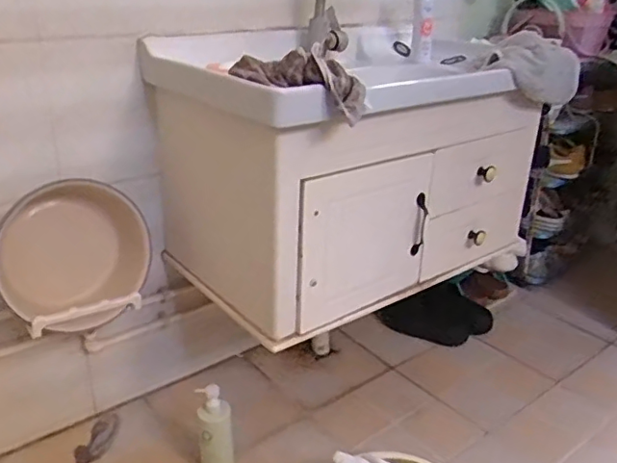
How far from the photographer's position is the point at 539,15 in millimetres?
1786

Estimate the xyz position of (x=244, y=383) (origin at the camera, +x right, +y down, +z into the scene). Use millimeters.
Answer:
(-167, 396, 1480)

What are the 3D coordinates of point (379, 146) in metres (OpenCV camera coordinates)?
(0.129, -0.154, 1.031)

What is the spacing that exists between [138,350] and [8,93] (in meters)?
0.678

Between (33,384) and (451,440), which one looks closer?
(33,384)

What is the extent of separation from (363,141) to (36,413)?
0.961m

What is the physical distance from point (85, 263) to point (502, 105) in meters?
0.974

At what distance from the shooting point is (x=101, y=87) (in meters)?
1.114

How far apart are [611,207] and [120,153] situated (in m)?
1.841

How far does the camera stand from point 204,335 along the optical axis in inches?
58.41

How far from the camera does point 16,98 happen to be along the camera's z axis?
101.0 centimetres

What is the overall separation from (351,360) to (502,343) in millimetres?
457

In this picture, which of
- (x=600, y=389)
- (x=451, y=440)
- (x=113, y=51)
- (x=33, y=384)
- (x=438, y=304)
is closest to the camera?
(x=113, y=51)

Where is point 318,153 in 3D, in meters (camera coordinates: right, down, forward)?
(0.015, -0.127, 0.919)

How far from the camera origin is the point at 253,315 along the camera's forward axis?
105.6 cm

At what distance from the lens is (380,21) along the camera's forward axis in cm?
150.9

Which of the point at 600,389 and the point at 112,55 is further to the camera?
the point at 600,389

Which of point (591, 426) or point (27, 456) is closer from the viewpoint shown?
point (27, 456)

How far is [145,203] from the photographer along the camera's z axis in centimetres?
124.0

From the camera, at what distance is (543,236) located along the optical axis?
6.721ft

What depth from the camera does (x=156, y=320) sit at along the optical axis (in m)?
1.393

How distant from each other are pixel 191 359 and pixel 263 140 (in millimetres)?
815

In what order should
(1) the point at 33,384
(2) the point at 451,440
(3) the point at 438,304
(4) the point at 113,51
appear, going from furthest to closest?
(3) the point at 438,304, (2) the point at 451,440, (1) the point at 33,384, (4) the point at 113,51
